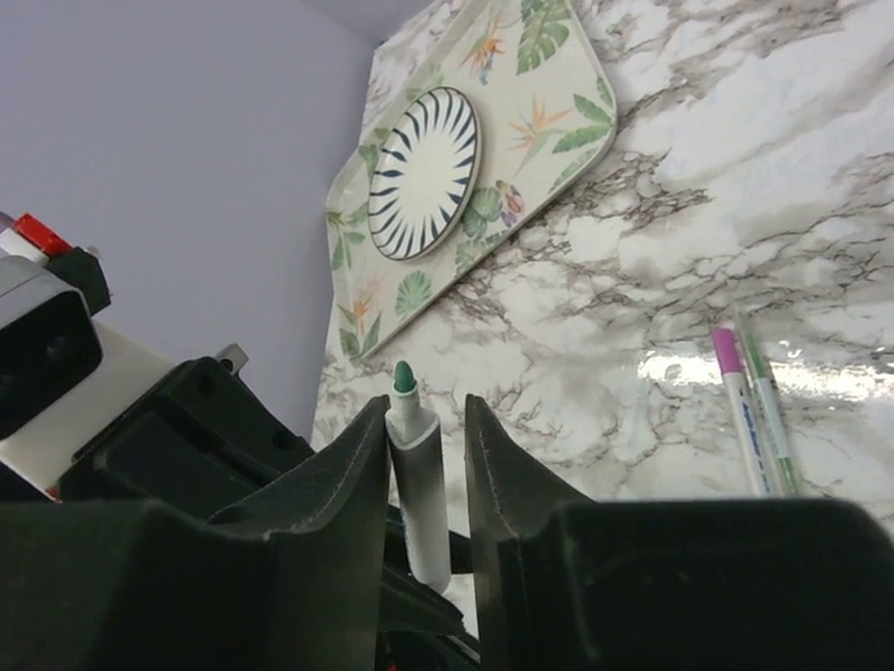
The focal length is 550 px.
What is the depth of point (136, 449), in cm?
16.9
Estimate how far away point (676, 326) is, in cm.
38.8
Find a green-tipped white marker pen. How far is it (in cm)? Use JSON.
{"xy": [414, 427], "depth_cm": 13.1}
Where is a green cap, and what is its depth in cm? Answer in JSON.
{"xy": [405, 383], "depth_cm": 12.8}
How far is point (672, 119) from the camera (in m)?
0.417
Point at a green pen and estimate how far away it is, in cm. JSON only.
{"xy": [761, 383], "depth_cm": 33.3}
